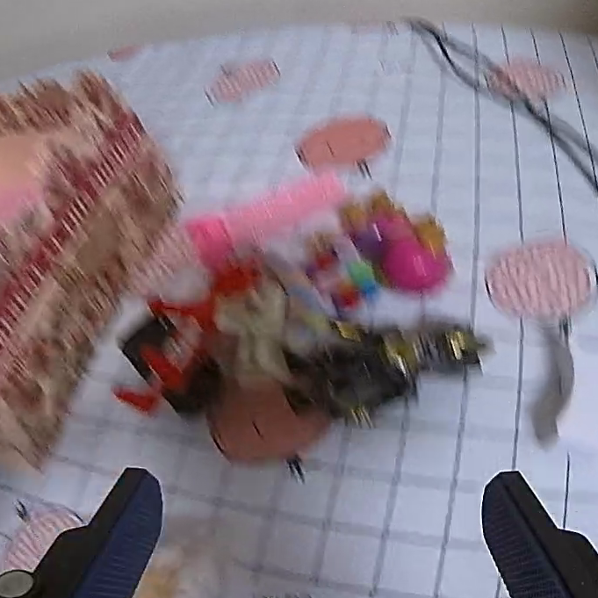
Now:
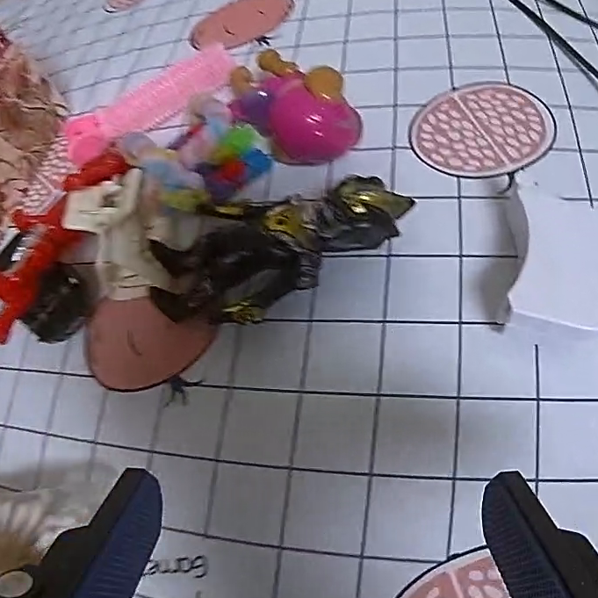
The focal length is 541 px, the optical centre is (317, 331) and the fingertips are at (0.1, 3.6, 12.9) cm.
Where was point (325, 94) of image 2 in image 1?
[430, 243]
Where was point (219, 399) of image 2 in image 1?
[329, 478]
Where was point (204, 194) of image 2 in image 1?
[334, 319]
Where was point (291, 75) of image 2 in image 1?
[399, 218]
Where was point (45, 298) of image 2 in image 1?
[195, 384]
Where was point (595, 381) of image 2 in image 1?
out of view
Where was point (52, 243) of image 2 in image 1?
[201, 337]
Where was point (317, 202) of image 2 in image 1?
[423, 337]
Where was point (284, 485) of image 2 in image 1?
[378, 546]
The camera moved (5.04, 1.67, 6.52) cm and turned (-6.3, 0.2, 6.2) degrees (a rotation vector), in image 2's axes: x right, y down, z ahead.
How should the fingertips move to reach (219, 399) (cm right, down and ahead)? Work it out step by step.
Match in image 1: (329, 478)
Lens distortion: small
Without the rotation = (329, 478) rotated by (6.3, -0.2, -6.2) degrees = (339, 414)
Disparity in x = 339 - 219 = 120 px
Pixels from centre = 339 - 317 = 22 px
Depth = (focal length * move right - pixels from centre * move ahead) / disparity = (541 * 5.04 - 22 * 6.52) / 120 = (2726.64 - 143.44) / 120 = 2583.2 / 120 = 21.5 cm
Right of the camera = (x - centre x) * depth / focal length = (219 - 317) * 21.5 / 541 = -3.9 cm
Down from the camera = (y - centre y) * depth / focal length = (399 - 331) * 21.5 / 541 = 2.7 cm
From the fingertips = (right, down, depth) - fingertips = (-3.9, 2.7, 21.5) - (0.1, 3.6, 12.9) = (-4.0, -0.9, 8.6) cm
Between the fingers? no
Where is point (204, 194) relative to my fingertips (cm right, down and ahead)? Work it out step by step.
Match in image 1: (334, 319)
Lens distortion: small
Without the rotation = (334, 319) rotated by (6.3, -0.2, -6.2) degrees = (328, 258)
Disparity in x = 328 - 204 = 124 px
Pixels from centre = 328 - 317 = 11 px
Depth = (focal length * move right - pixels from centre * move ahead) / disparity = (541 * 5.04 - 11 * 6.52) / 124 = (2726.64 - 71.72) / 124 = 2654.92 / 124 = 21.4 cm
Right of the camera ≈ -4.7 cm
Down from the camera ≈ -5.7 cm
From the fingertips = (right, down, depth) - fingertips = (-4.7, -5.7, 21.4) - (0.1, 3.6, 12.9) = (-4.8, -9.3, 8.5) cm
Between the fingers? no
